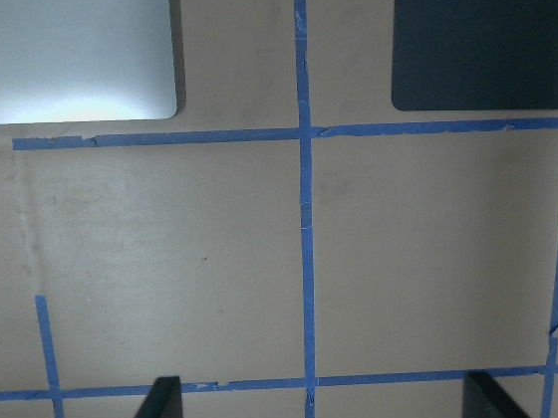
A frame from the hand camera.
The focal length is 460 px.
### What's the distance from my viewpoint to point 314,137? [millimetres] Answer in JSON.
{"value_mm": 403}

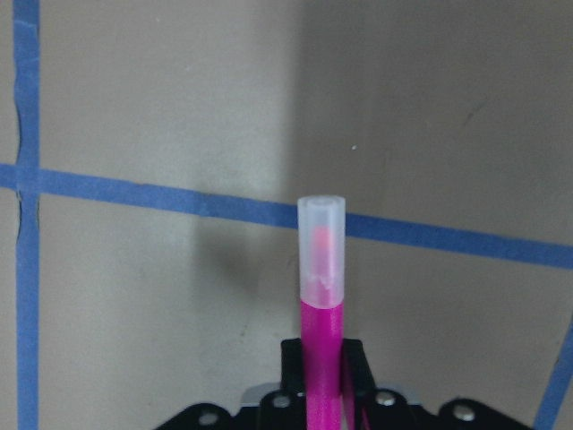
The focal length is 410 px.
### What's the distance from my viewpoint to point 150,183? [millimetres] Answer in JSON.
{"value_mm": 187}

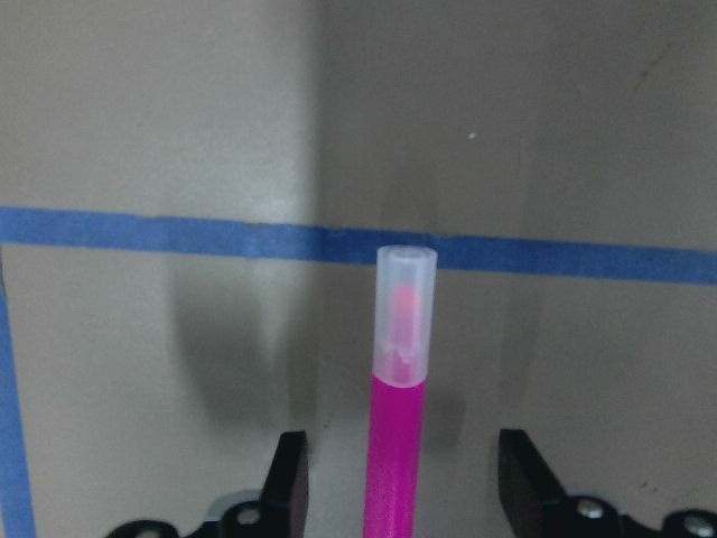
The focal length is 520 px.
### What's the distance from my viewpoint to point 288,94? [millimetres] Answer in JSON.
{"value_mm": 146}

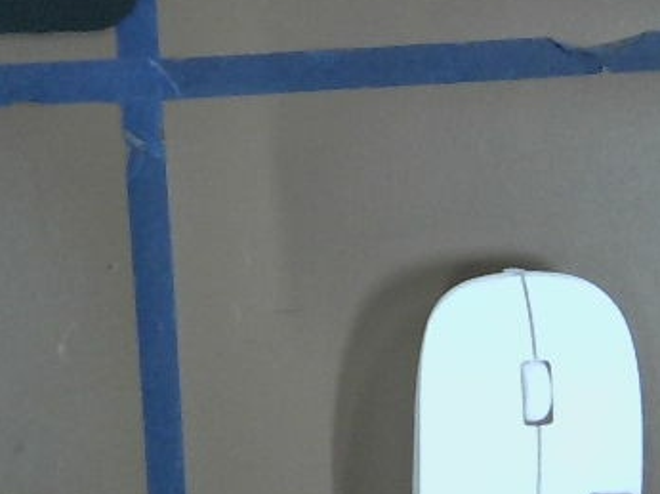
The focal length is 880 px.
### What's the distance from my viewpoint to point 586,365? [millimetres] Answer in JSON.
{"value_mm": 223}

